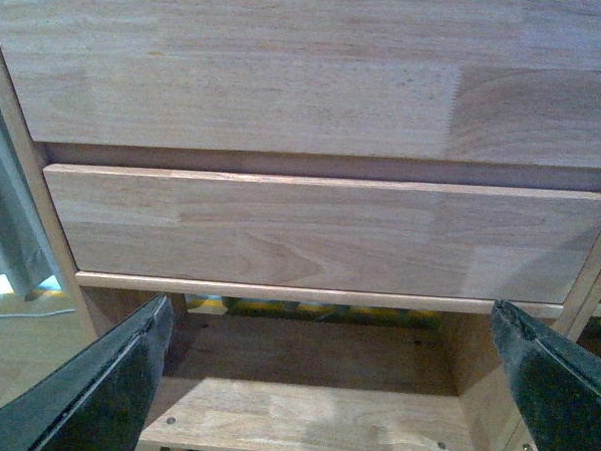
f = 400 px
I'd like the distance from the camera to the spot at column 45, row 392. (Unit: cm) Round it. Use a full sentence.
The spot at column 45, row 392 has a depth from the camera of 7 cm.
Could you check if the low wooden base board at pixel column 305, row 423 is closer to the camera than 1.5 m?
yep
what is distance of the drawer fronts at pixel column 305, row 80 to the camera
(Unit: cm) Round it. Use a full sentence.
The drawer fronts at pixel column 305, row 80 sits 33 cm from the camera.
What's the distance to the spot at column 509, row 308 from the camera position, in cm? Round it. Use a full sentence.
From the lens, the spot at column 509, row 308 is about 10 cm away.
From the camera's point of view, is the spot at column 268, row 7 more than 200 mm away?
yep
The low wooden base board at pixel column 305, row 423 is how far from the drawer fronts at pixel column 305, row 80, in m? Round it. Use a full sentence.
distance from the drawer fronts at pixel column 305, row 80 to the low wooden base board at pixel column 305, row 423 is roughly 0.57 m
